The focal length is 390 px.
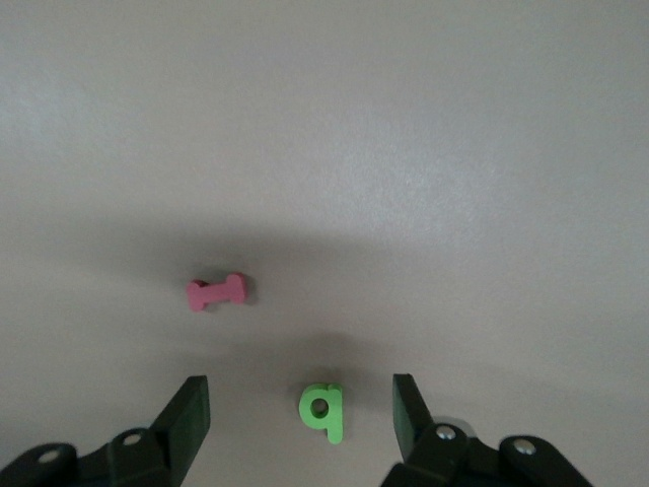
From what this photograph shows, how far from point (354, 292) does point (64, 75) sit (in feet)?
0.655

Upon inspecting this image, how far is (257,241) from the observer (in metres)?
0.219

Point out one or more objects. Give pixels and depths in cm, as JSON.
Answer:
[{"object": "green letter", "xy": [321, 412], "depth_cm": 22.4}]

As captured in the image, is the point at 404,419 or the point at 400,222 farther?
the point at 400,222

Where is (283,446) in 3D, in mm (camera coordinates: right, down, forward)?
(-25, 118, 229)

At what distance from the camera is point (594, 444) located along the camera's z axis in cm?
22.6

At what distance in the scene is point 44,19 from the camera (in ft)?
0.694

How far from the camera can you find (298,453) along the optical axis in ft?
0.751

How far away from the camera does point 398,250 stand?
0.717 ft

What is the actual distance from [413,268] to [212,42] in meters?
0.165

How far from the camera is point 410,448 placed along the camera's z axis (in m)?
0.119

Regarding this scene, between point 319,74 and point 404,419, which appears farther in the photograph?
point 319,74

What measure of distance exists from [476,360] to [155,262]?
0.624 ft

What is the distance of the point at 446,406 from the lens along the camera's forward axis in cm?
22.5

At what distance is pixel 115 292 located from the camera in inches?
8.76

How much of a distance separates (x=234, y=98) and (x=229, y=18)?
4.3 centimetres

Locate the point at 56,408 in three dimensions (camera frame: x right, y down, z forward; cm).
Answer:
(-15.9, 9.6, 22.9)
